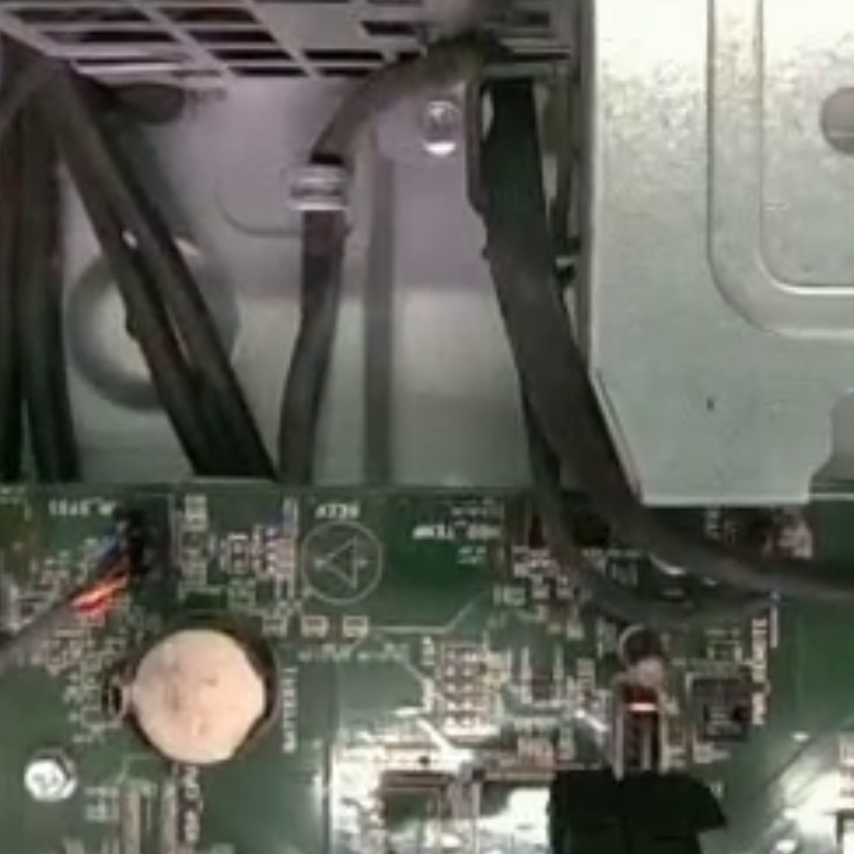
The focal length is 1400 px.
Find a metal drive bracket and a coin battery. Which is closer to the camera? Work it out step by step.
Metal drive bracket: at (841, 40), depth ≈ 12.8 cm
Coin battery: at (197, 691), depth ≈ 20.4 cm
Compare the depths: 12.8 < 20.4
Closer to the camera: metal drive bracket
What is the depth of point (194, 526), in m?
0.210
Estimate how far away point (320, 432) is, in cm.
22.5
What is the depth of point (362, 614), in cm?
21.0
